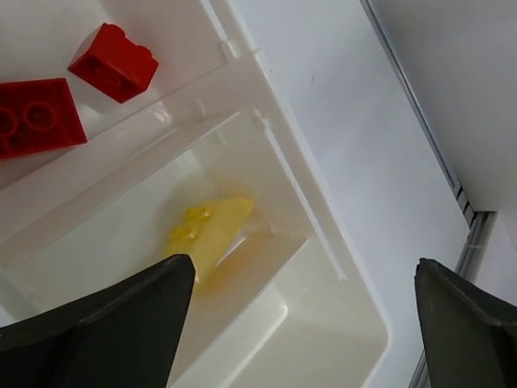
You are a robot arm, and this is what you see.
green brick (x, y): green brick not found
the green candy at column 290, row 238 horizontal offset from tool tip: not visible
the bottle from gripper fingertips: can't see any bottle
